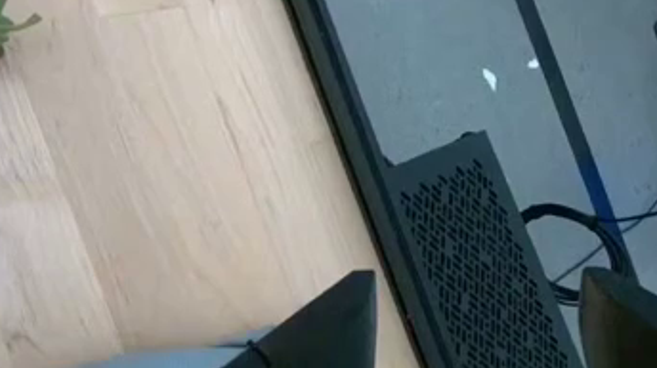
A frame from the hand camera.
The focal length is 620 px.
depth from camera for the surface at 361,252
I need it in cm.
From the viewpoint of this photo, the surface at 361,252 is 40.6 centimetres away.
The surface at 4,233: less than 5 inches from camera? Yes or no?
No
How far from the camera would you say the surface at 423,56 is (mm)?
The distance between the lens and the surface at 423,56 is 1546 millimetres.
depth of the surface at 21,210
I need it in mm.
The camera is separated from the surface at 21,210 by 337 millimetres.
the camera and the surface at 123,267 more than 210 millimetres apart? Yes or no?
Yes
